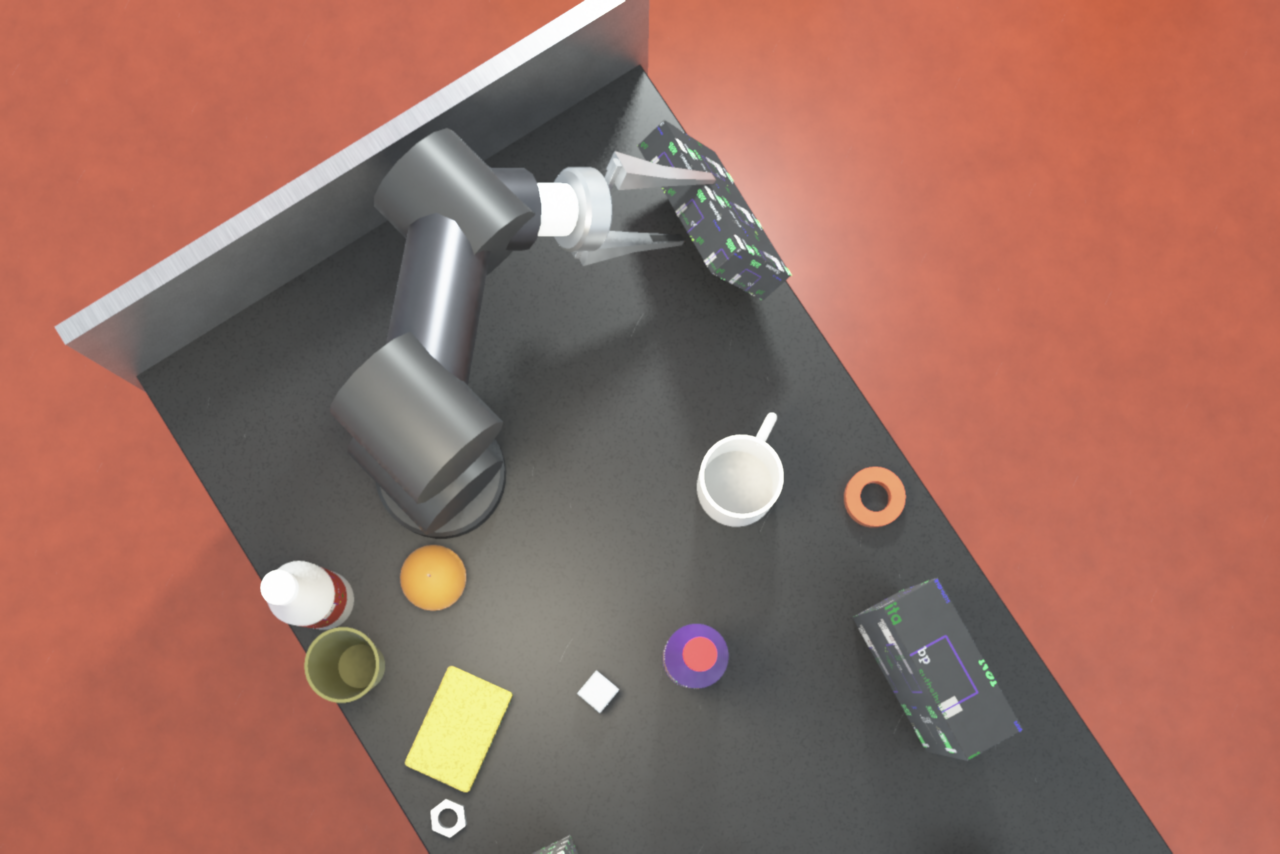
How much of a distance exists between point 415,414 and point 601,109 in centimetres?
54.9

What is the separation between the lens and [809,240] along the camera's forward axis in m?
2.70

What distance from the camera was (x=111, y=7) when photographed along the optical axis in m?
2.76

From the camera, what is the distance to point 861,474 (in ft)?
5.79

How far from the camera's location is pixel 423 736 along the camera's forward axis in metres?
1.72

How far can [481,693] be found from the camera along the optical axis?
5.657 feet

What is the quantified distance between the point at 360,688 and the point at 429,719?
0.08 metres

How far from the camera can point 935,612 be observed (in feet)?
5.06

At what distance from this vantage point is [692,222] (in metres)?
1.68

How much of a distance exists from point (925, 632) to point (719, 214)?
44.4 cm

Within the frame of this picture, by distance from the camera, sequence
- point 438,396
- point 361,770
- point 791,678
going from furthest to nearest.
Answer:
point 361,770 > point 791,678 > point 438,396

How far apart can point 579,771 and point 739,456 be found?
35.9cm

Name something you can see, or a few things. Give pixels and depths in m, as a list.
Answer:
- bottle (308, 595): 1.591 m
- cup (343, 665): 1.750 m

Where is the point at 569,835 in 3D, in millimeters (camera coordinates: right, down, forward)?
(-71, 409, 1729)

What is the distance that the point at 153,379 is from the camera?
1.80 metres

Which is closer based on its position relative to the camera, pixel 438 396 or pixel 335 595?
pixel 438 396

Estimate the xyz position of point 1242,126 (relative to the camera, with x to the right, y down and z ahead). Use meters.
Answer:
(0.953, -0.475, 2.729)

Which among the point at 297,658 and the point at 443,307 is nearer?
the point at 443,307
